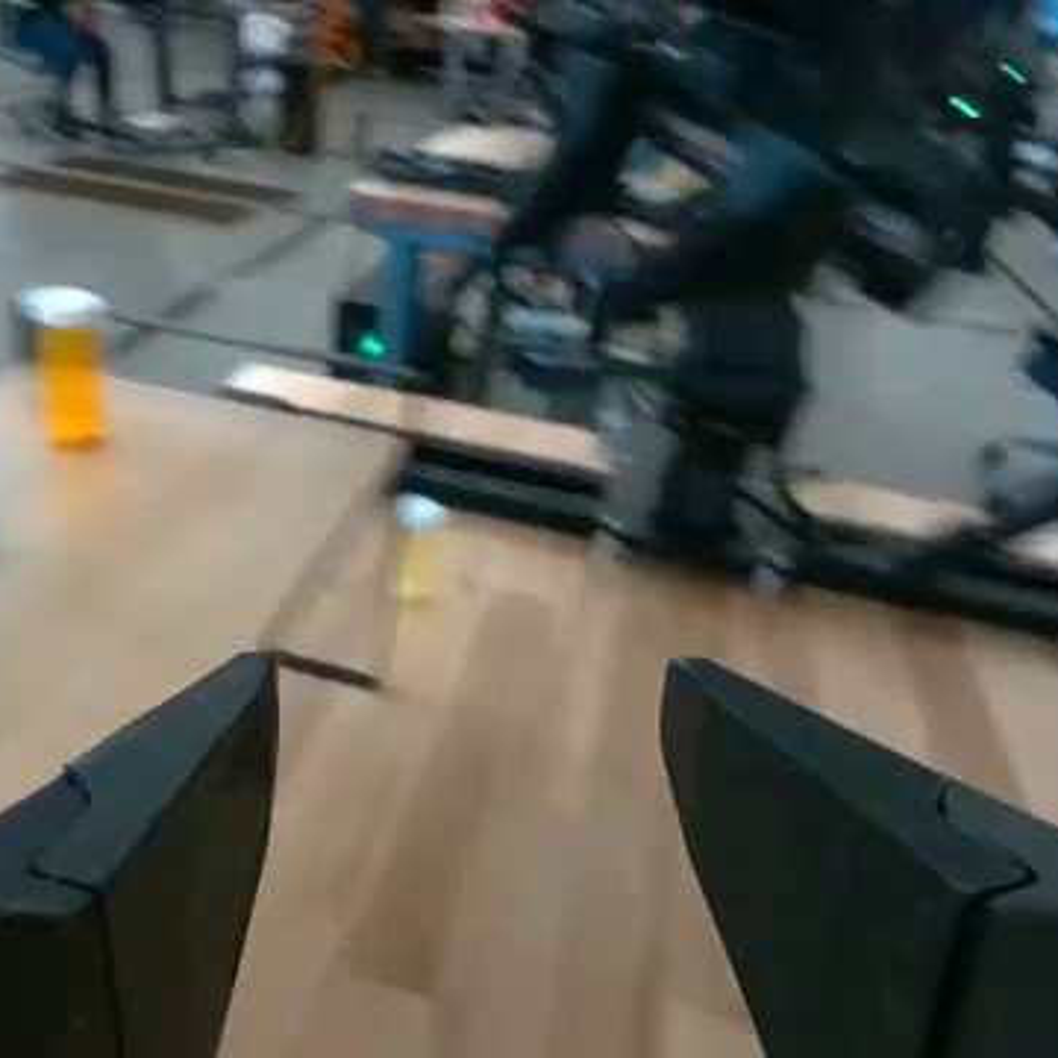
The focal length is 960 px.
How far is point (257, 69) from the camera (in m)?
5.227
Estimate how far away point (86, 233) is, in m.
4.030
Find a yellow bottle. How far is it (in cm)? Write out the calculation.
Location: (60, 310)
Edge pixels: (63, 289), (63, 445)
Size in pixels = 445 - 289 = 156 px
Actual size ~ 6.4 cm
Depth = focal length * actual size / size in pixels = 960 * 6.4 / 156 = 39.4 cm
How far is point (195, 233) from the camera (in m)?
4.132
